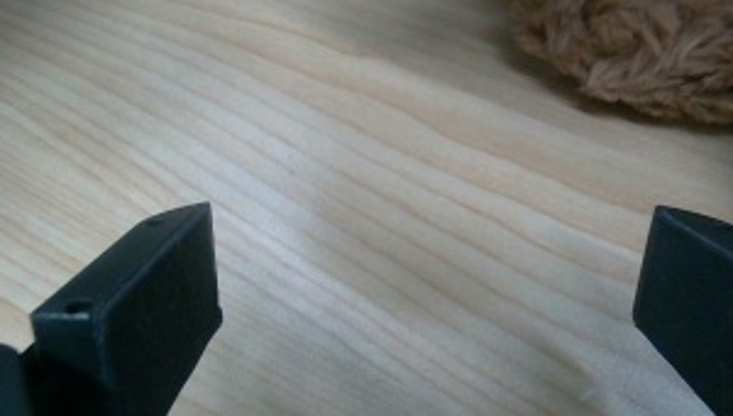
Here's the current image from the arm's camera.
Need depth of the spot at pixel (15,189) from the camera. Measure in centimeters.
15 cm, roughly.
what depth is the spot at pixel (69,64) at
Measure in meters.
0.18 m, roughly.
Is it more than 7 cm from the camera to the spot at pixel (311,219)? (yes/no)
yes
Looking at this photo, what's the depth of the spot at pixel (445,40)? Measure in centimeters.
I'd say 18 cm.
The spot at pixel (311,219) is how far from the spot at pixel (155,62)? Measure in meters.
~0.08 m
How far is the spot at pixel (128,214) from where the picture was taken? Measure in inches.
Maybe 6 in.
